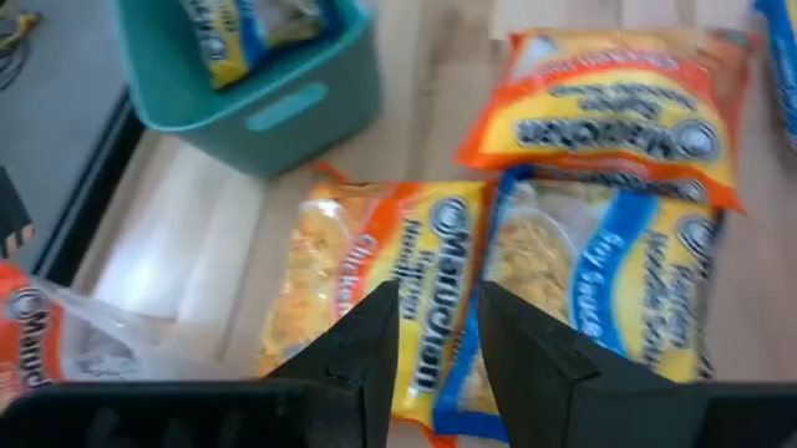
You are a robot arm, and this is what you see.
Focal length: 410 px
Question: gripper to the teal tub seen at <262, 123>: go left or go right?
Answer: The lateral correction needed for the teal tub seen at <262, 123> is to the left.

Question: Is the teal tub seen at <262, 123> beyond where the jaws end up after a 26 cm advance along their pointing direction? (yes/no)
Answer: No

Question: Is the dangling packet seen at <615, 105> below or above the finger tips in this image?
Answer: The dangling packet seen at <615, 105> appears above the finger tips in the image.

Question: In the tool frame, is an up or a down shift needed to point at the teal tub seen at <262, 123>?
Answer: In the gripper's frame, the vertical direction toward the teal tub seen at <262, 123> is up.

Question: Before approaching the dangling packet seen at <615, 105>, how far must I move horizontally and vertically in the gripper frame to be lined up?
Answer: In gripper coordinates, pointing the fingers straight at the dangling packet seen at <615, 105> calls for a shift of 9.6 cm right and 4.5 cm up.

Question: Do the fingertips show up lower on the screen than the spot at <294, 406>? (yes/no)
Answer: No.

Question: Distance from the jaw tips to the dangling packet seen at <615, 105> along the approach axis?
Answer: The gripper's remaining advance to be level with the dangling packet seen at <615, 105> is 11.2 cm.

